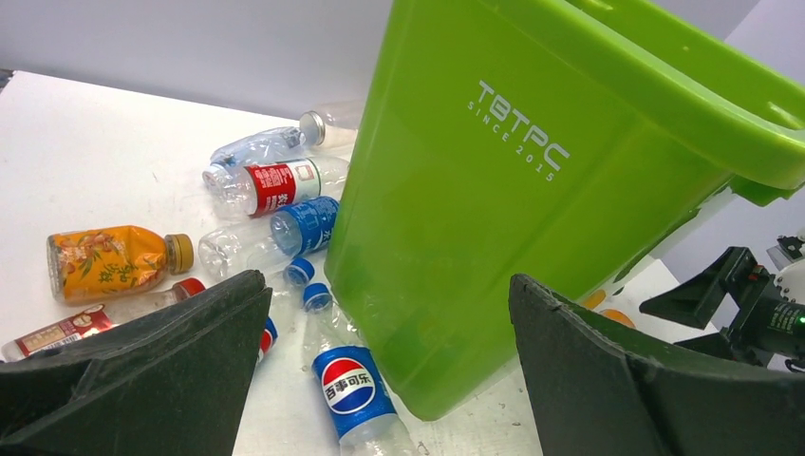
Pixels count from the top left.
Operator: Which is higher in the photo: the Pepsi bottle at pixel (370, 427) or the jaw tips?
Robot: The jaw tips
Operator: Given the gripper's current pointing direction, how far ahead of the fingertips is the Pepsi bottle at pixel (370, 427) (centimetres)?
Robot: 1.2 cm
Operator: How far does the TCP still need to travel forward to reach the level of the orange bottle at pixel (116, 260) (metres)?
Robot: 0.135 m
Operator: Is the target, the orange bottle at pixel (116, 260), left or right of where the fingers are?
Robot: Left
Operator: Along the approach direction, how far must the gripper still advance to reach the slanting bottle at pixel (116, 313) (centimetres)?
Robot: 8.3 cm
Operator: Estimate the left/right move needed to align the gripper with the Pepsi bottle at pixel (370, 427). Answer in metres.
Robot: Left 0.021 m
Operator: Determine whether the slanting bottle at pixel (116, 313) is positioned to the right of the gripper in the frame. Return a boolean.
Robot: False
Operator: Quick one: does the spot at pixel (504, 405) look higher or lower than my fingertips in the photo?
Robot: Lower
